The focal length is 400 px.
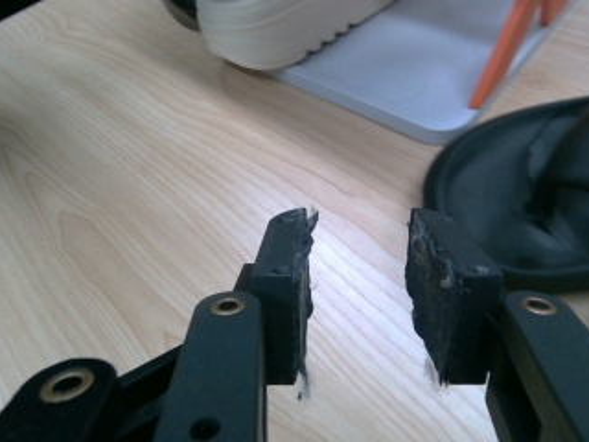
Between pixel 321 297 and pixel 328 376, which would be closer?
pixel 328 376

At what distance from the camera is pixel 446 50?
0.932ft

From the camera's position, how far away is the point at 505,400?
6.5cm

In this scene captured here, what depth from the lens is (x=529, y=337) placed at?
0.059 meters

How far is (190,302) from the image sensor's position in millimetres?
222

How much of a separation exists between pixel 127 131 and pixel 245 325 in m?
0.289

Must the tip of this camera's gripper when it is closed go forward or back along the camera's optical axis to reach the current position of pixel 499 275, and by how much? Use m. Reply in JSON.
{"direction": "back", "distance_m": 0.041}

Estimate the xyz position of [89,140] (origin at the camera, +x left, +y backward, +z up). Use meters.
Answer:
(0.156, -0.319, 0.061)

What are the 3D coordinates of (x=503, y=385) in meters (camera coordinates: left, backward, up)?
(-0.037, -0.068, -0.029)

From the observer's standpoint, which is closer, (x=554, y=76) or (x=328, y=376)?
(x=328, y=376)

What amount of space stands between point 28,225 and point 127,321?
0.115 m

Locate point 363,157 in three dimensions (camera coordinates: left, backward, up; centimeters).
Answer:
(-4.5, -25.6, 4.1)

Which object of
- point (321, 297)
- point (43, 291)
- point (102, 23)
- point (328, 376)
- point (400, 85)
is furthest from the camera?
point (102, 23)

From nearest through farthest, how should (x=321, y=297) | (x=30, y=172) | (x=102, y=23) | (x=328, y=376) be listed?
(x=328, y=376)
(x=321, y=297)
(x=30, y=172)
(x=102, y=23)

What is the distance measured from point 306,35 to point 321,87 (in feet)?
0.134

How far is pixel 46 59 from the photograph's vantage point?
401 mm

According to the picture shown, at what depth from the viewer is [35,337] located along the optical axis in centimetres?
22.9

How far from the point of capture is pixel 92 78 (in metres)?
0.368

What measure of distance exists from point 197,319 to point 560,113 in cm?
23.9

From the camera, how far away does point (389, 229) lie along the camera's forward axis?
222 mm

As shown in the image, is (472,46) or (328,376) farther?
(472,46)

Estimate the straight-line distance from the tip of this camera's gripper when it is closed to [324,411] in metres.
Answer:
0.103

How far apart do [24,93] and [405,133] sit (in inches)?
13.29

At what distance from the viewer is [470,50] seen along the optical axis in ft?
0.917

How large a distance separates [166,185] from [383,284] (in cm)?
16.0

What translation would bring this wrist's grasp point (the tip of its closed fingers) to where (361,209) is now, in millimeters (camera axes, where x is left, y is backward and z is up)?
(-22, -123, 14)

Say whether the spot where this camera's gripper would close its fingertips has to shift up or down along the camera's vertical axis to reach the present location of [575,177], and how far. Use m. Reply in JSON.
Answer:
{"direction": "up", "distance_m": 0.026}
